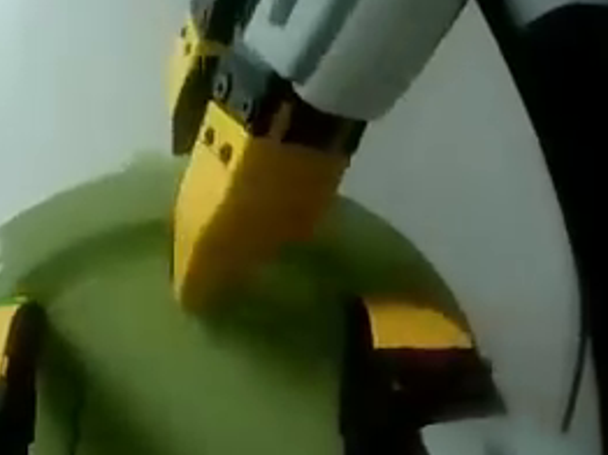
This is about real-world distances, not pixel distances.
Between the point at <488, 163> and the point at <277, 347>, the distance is 6.7 in.
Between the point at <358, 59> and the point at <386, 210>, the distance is 6.2 in.
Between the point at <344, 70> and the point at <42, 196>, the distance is 6.5 in.
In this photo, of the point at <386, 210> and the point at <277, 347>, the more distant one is the point at <386, 210>.
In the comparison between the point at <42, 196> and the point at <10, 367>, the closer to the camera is the point at <10, 367>.
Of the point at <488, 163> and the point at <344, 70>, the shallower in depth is the point at <344, 70>.
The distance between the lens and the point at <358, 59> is 3.0 in.
